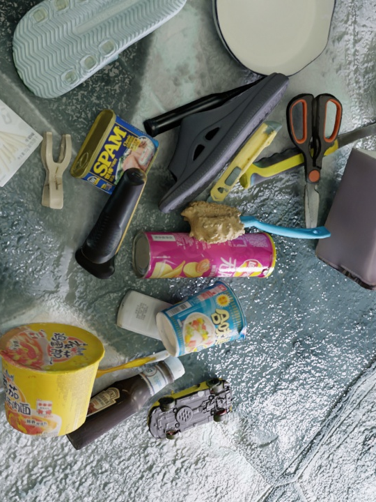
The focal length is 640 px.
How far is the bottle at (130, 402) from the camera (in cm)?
94.7
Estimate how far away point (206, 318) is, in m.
0.897
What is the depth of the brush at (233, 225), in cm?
96.8
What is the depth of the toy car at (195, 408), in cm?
102.6
